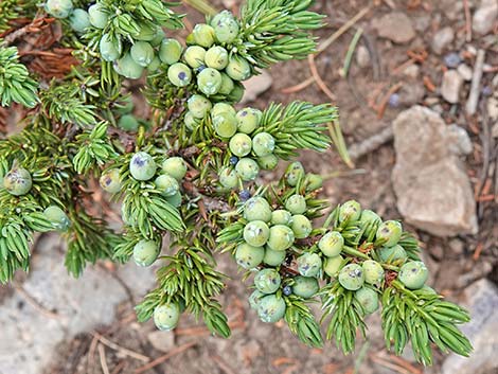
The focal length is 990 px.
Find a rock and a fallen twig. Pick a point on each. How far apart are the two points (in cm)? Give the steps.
Rock: at (430, 176), depth ~ 34.6 cm
Fallen twig: at (476, 84), depth ~ 34.9 cm
Gap across the image ~ 3.7 cm
Depth gap = 34.9 - 34.6 = 0.3 cm
Total distance = sqrt(gap across the image**2 + depth gap**2) = sqrt(3.7**2 + 0.3**2) = 3.7 cm
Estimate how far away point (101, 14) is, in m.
0.212
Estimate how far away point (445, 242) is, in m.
0.345
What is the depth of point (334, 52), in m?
0.363
